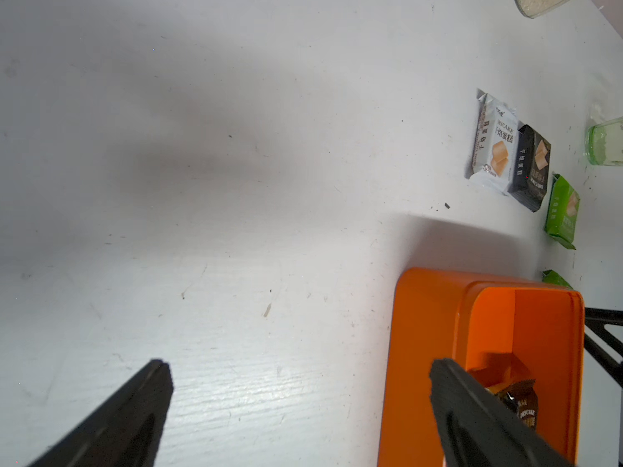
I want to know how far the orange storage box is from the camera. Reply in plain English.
The distance from the camera to the orange storage box is 0.171m.

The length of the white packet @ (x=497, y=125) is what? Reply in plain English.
In the real world, the longest dimension of the white packet @ (x=497, y=125) is about 0.079m.

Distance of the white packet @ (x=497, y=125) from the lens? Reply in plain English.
In camera coordinates, the white packet @ (x=497, y=125) has a depth of 0.274m.

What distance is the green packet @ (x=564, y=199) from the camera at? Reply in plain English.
From the look of it, the green packet @ (x=564, y=199) is 0.343m from the camera.

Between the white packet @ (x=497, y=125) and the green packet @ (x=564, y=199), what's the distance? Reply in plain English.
Between the white packet @ (x=497, y=125) and the green packet @ (x=564, y=199), the distance is 0.162m.

